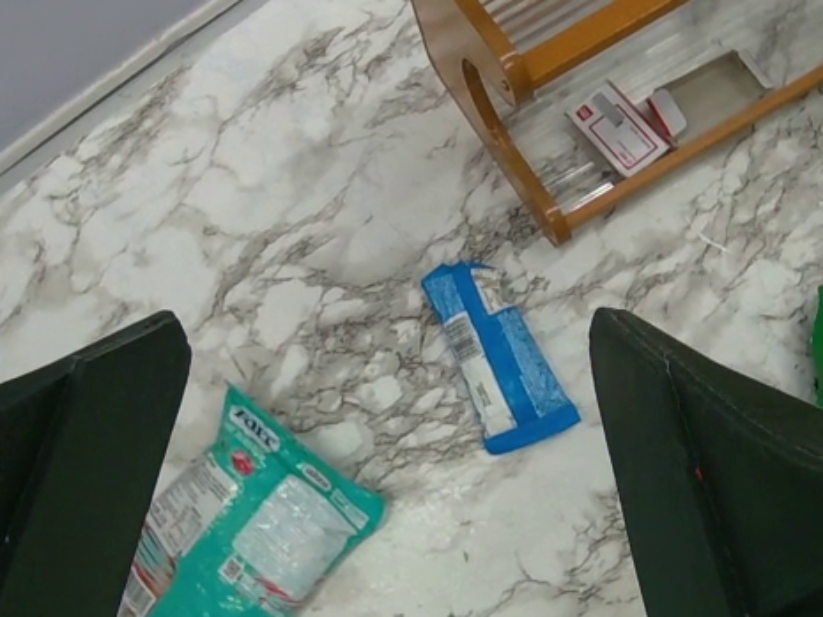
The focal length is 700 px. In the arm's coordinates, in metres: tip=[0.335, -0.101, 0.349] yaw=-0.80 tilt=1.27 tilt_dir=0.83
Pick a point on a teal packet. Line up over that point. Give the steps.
Teal packet: pixel (259, 520)
Going straight down, the gripper lands at: (502, 454)
Gap right in the image ~ -0.151 m
Gap up in the image ~ -0.039 m
Image right, in the arm's axes = (cos(yaw), sin(yaw)) = (cos(-0.80), sin(-0.80)) = (0.697, -0.717)
Image up, in the arm's axes = (-sin(yaw), cos(yaw)) = (0.717, 0.697)
Move = gap right * image right + gap up * image up = -0.151 * (0.697, -0.717) + (-0.039) * (0.717, 0.697) = (-0.133, 0.081) m
New position = tip + move = (0.335, -0.101) + (-0.133, 0.081) = (0.202, -0.020) m
Distance to move = sqrt((-0.133)**2 + 0.081**2) = 0.156 m
Lined up before moving (within 0.02 m)? 0.156 >= 0.02, so no
